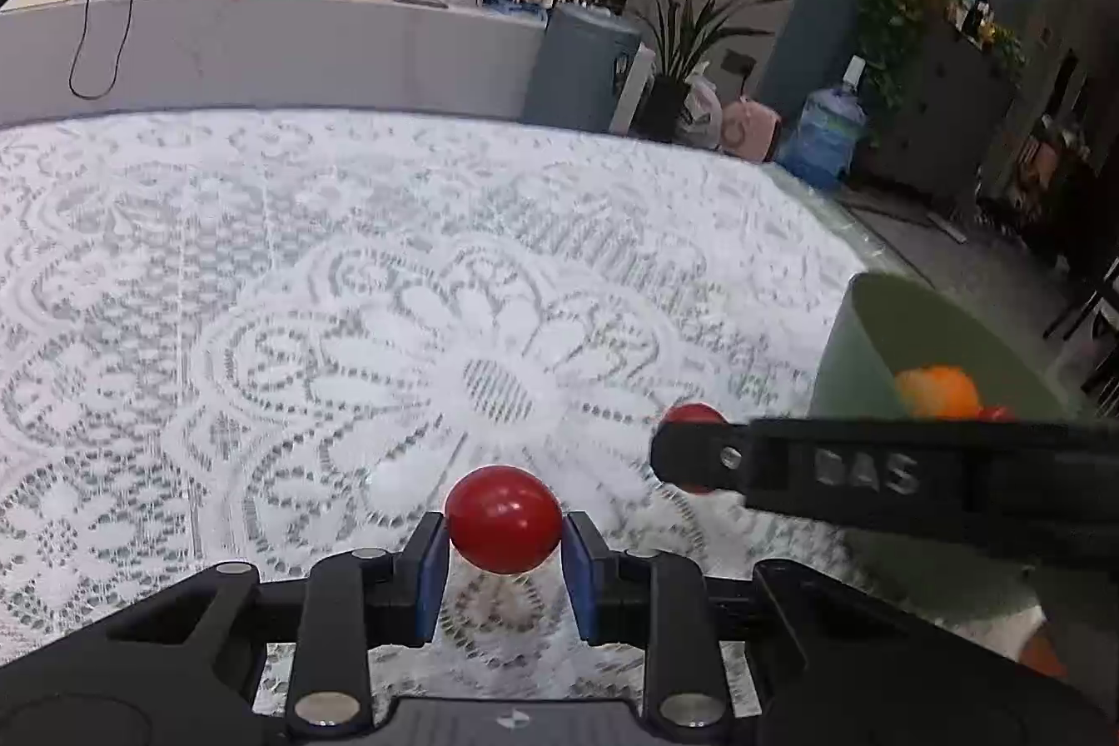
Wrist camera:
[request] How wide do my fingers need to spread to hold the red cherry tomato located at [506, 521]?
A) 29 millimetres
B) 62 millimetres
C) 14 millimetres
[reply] A
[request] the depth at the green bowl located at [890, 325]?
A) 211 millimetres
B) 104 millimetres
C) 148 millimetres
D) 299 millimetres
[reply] D
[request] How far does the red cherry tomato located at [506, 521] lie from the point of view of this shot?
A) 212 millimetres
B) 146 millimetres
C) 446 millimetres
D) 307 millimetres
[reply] B
